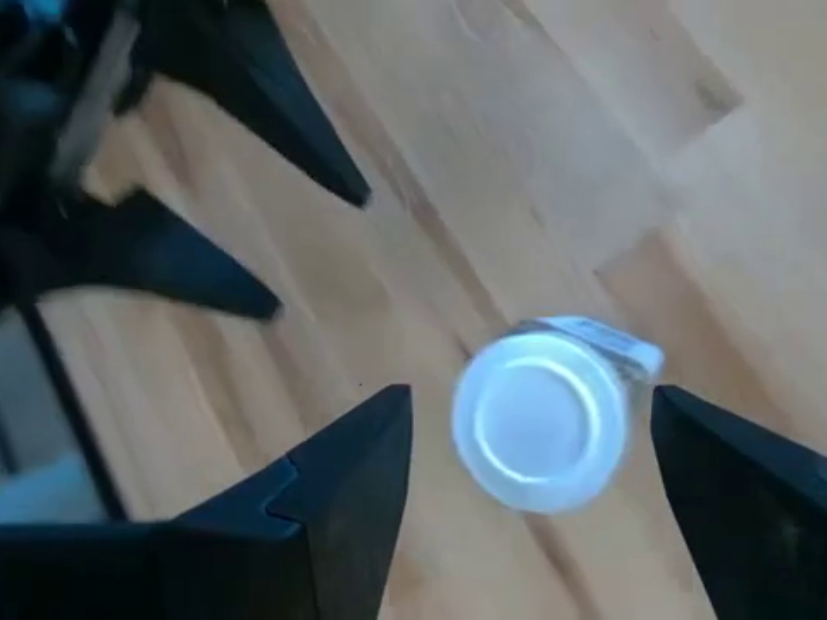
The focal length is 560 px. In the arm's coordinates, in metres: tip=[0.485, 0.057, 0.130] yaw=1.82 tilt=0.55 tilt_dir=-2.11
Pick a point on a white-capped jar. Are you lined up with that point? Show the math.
White-capped jar: at (553, 384)
Where the gripper would land: (571, 391)
Error right in the picture ≈ -0.005 m
Error up in the picture ≈ 0.001 m
Picture right, in the arm's axes = (cos(yaw), sin(yaw)) = (cos(1.82), sin(1.82)) = (-0.247, 0.969)
Picture up, in the arm's axes = (-sin(yaw), cos(yaw)) = (-0.969, -0.247)
Move = error right × picture right + error up × picture up = -0.005 × (-0.247, 0.969) + 0.001 × (-0.969, -0.247) = (0.000, -0.005) m
Target = tip + move = (0.485, 0.057) + (0.000, -0.005) = (0.485, 0.052) m
Length of the move = √(0.000² + (-0.005)²) = 0.005 m
Lined up (within 0.02 m)? 0.005 < 0.02, so yes
